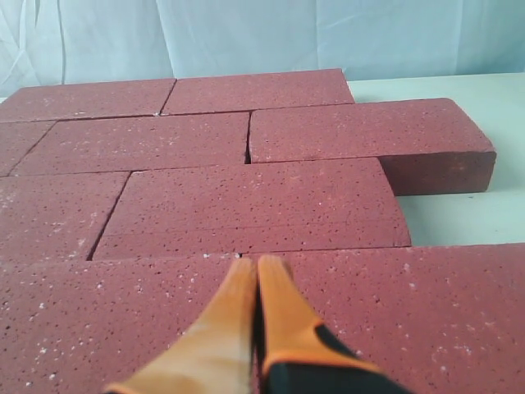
**Question:** Straight-line distance, gripper fingertips to the brick at (394, 320) in millimeters? Reply in plain English.
**Answer:** Straight-line range from the fingertips to the brick at (394, 320): 155 mm.

